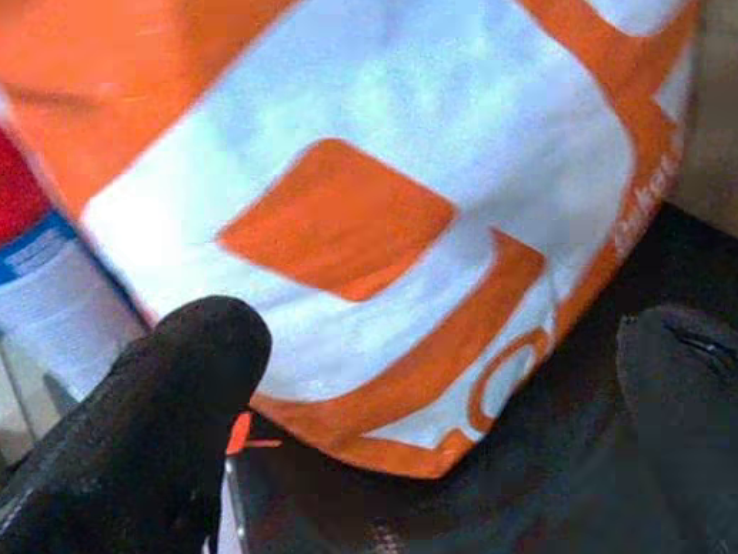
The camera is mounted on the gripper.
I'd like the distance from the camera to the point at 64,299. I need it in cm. ~27.4 centimetres.
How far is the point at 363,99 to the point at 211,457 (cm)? ~12.3 centimetres.
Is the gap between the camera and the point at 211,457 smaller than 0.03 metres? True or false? False.
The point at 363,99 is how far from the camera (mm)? ~172 millimetres.
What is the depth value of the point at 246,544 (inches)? ~11.2 inches.
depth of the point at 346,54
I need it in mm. ~164 millimetres.
